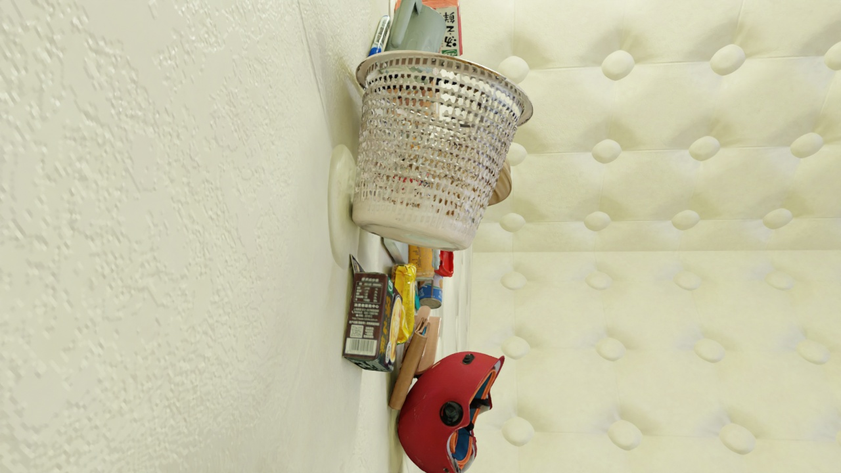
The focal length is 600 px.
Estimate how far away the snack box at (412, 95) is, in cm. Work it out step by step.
Edge pixels: (385, 89), (438, 89)
Real span ≈ 9.0 cm
Span in pixels = 438 − 385 = 53 px
Distance from the camera = focal length × real span / span in pixels = 600 × 9.0 / 53 = 101.9 cm
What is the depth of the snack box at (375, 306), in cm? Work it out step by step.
Edge pixels: (376, 272), (369, 370)
Real span ≈ 12.3 cm
Span in pixels = √((376 − 369)² + (370 − 272)²) = 98 px
Distance from the camera = focal length × real span / span in pixels = 600 × 12.3 / 98 = 75.3 cm
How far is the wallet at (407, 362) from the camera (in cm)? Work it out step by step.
Edge pixels: (428, 314), (391, 409)
Real span ≈ 16.9 cm
Span in pixels = √((428 − 391)² + (409 − 314)²) = 102 px
Distance from the camera = focal length × real span / span in pixels = 600 × 16.9 / 102 = 99.4 cm
